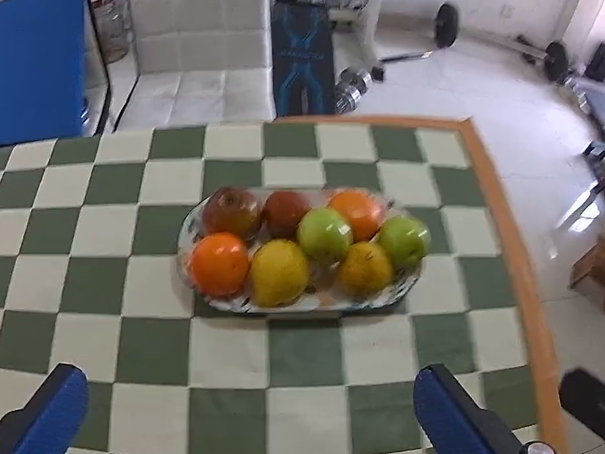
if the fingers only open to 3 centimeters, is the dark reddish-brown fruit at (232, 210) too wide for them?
yes
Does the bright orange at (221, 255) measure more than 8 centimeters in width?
no
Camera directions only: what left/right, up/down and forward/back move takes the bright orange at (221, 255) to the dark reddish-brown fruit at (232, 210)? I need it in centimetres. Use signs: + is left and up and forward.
[-1.0, +4.5, +2.4]
